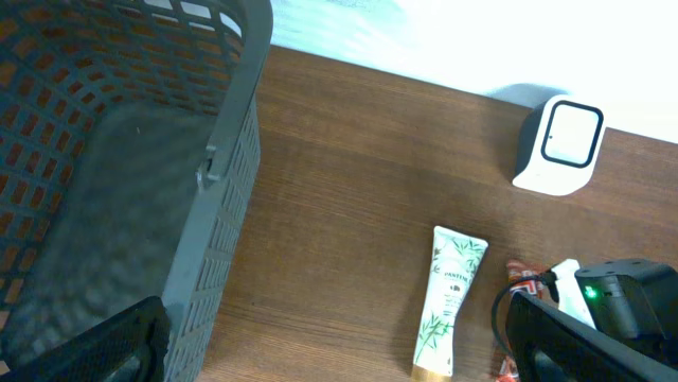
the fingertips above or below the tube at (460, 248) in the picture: below
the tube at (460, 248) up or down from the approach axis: down
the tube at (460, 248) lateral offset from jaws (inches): 6.6 to the right
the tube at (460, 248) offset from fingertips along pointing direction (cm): 33.2
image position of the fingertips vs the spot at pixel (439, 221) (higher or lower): lower
